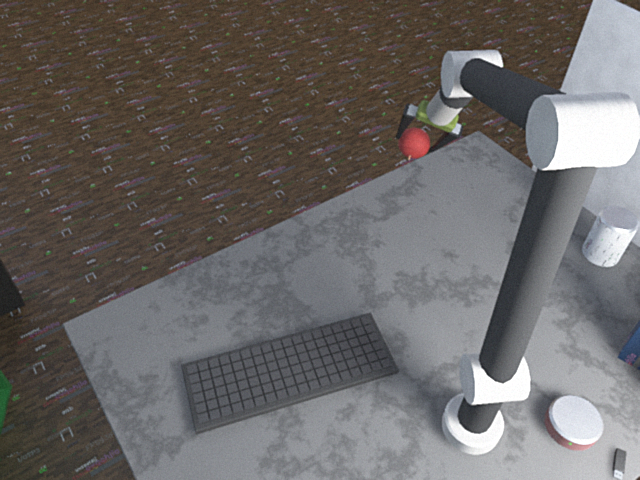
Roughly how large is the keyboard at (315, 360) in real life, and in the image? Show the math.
True size ≈ 35.6 cm
Opposite edges: (188, 399), (384, 340)
Apparent size = √((384 − 188)² + (399 − 340)²) = 205 px
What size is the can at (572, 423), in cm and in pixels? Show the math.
True size ≈ 8.6 cm
Opposite edges: (555, 441), (591, 405)
Apparent size = √((591 − 555)² + (441 − 405)²) = 51 px
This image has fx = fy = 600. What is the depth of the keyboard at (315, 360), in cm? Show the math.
Depth = focal length × true size ÷ apparent size = 600 × 35.6 ÷ 205 = 104.2 cm
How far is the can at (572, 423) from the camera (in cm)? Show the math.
Depth = focal length × true size ÷ apparent size = 600 × 8.6 ÷ 51 = 101.2 cm
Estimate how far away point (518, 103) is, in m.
0.680
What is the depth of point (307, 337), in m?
1.079
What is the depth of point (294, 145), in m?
2.910
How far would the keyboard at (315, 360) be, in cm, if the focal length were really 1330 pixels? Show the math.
Depth = focal length × true size ÷ apparent size = 1330 × 35.6 ÷ 205 = 231.0 cm
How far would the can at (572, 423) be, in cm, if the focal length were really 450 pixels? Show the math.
Depth = focal length × true size ÷ apparent size = 450 × 8.6 ÷ 51 = 75.9 cm
